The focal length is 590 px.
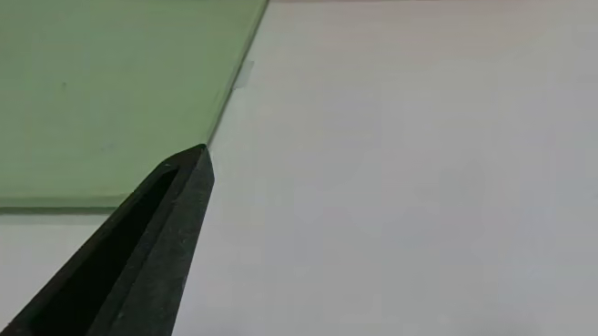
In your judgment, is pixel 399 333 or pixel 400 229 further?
pixel 400 229

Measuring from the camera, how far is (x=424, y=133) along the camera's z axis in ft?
0.999

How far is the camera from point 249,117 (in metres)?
0.335

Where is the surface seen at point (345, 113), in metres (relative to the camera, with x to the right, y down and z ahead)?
(0.027, -0.030, 0.328)

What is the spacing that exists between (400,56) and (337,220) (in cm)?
14.9

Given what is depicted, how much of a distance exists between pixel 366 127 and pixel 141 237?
0.735 feet

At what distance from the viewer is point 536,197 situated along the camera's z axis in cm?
25.7

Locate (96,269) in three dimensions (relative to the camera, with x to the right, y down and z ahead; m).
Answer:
(-0.031, 0.016, 0.097)

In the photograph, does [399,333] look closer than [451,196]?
Yes

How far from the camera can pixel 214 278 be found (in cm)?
24.5

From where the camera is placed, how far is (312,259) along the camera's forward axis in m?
0.245

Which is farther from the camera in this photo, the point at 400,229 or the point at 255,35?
the point at 255,35

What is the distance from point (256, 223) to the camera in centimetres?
26.7

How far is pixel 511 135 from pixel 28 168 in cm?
24.5

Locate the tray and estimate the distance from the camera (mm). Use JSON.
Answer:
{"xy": [9, 76], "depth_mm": 397}

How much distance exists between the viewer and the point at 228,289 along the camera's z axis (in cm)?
23.8

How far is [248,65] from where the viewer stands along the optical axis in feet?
1.254

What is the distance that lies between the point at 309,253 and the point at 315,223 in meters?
0.019
